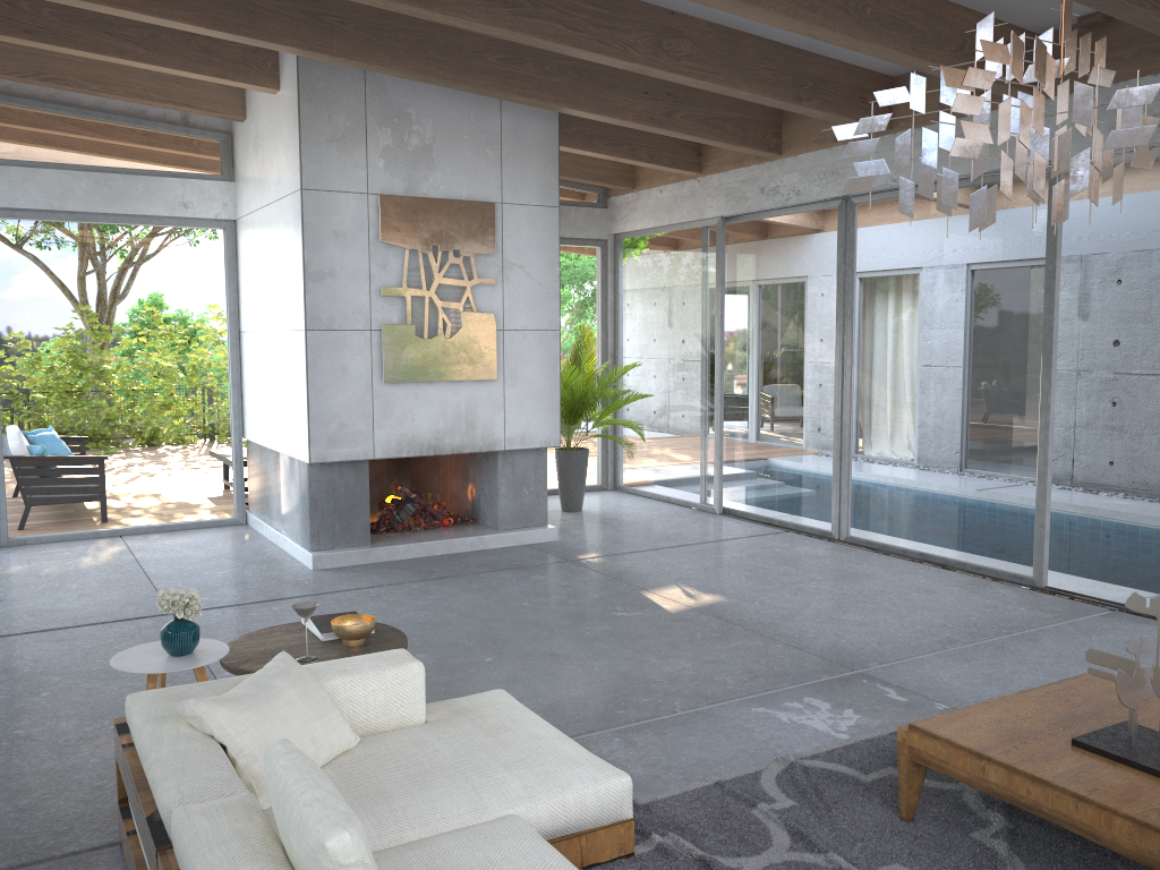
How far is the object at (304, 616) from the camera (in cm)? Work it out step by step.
Edges: (304, 601), (310, 662)
Physical size ≈ 23.2 cm
Size in pixels = √((310 - 304)² + (662 - 601)²) = 61 px
Focal length ≈ 1000 px
Depth = focal length × physical size / size in pixels = 1000 × 23.2 / 61 = 380.3 cm
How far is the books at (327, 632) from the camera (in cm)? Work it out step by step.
Edges: (310, 617), (360, 613)
Physical size ≈ 21.2 cm
Size in pixels = √((360 - 310)² + (617 - 613)²) = 50 px
Depth = focal length × physical size / size in pixels = 1000 × 21.2 / 50 = 424.0 cm
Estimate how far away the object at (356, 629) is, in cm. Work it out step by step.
Edges: (331, 626), (375, 626)
Physical size ≈ 17.6 cm
Size in pixels = 375 - 331 = 44 px
Depth = focal length × physical size / size in pixels = 1000 × 17.6 / 44 = 400.0 cm
